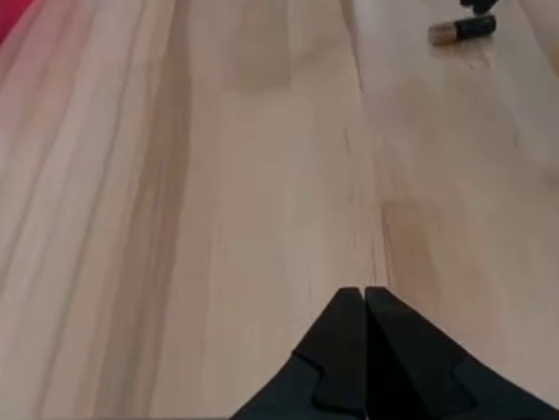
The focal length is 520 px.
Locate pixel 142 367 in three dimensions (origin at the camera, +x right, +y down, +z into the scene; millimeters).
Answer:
(-61, 71, 237)

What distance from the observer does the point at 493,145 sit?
0.303m

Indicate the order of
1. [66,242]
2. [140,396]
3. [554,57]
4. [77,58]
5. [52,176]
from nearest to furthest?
[140,396] < [66,242] < [52,176] < [554,57] < [77,58]

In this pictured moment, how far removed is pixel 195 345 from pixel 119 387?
36mm

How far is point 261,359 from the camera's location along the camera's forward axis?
23.3 centimetres

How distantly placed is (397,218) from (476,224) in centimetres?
4.1

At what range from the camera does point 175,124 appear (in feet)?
1.127

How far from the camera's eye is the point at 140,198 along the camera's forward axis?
0.304 meters

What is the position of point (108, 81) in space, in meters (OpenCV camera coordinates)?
(-0.120, -0.091, 0.380)

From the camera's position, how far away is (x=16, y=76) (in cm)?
39.4

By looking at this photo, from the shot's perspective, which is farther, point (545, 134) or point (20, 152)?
point (20, 152)

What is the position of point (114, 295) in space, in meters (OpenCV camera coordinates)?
(-0.081, 0.042, 0.264)

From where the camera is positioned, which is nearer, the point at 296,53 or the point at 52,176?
the point at 52,176

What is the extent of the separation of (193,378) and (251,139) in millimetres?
154

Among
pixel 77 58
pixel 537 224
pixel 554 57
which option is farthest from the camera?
pixel 77 58

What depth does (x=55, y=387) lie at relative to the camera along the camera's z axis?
23.6cm

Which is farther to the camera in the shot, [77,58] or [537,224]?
[77,58]

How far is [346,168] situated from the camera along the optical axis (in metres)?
0.303

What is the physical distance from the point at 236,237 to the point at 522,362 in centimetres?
15.2

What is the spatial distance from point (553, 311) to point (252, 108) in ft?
0.709

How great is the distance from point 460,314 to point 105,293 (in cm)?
17.3

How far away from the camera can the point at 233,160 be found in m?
0.317

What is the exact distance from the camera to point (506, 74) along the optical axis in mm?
344
